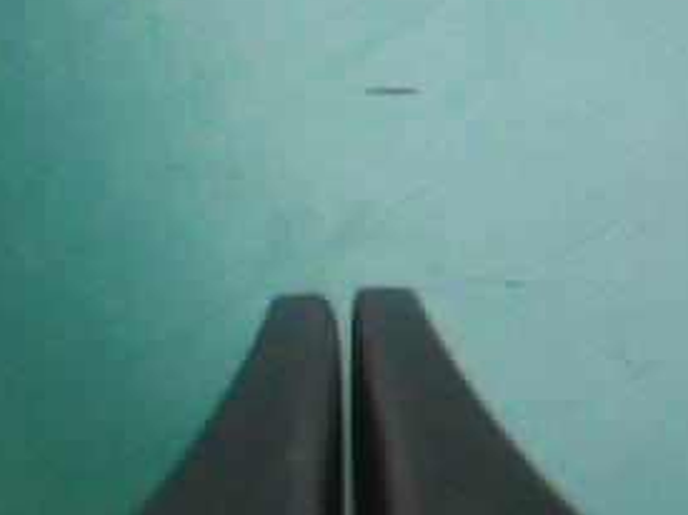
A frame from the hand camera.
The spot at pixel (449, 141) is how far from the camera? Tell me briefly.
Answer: Approximately 9.6 inches.
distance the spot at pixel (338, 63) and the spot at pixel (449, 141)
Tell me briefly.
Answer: ~1.1 inches
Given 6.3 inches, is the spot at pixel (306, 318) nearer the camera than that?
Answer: yep
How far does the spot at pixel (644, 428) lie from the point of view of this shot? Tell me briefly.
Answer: Depth: 9.5 inches.
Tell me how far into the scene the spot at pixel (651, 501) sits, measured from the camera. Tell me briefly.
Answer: Its depth is about 9.5 inches.
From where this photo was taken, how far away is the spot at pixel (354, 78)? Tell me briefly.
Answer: Estimated at 9.6 inches.
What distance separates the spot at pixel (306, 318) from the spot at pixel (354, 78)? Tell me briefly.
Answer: Straight line: 5.4 inches.
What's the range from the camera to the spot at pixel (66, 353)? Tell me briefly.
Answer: Around 9.3 inches.
